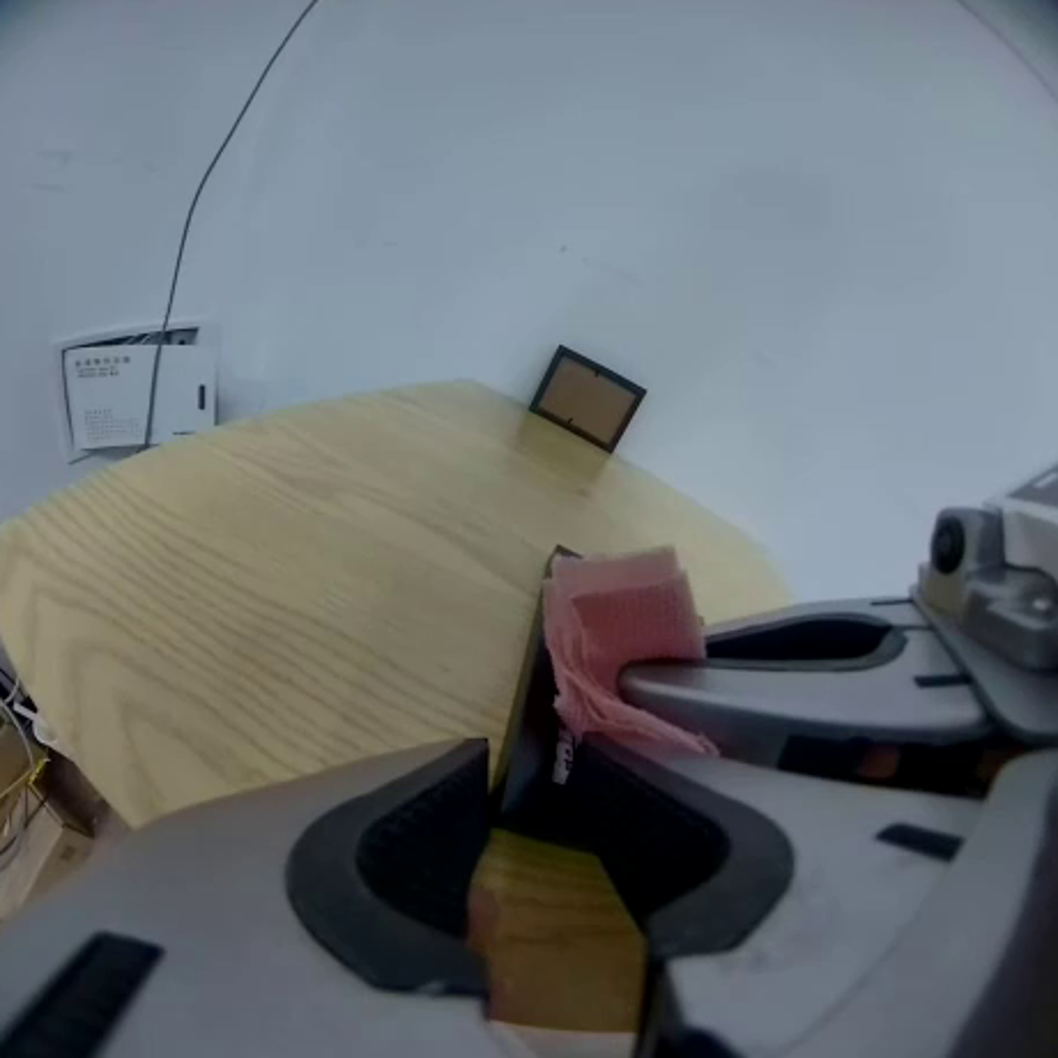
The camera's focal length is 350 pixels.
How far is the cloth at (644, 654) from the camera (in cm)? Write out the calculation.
Physical size: about 5.0 cm
Opposite edges: (553, 665), (704, 648)
Apparent size = sqrt((704 - 553)^2 + (665 - 648)^2) = 152 px
Depth = focal length * physical size / apparent size = 350 * 5.0 / 152 = 11.5 cm
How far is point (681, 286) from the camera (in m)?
0.395
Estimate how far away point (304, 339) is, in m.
0.527
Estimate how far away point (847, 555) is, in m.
0.520
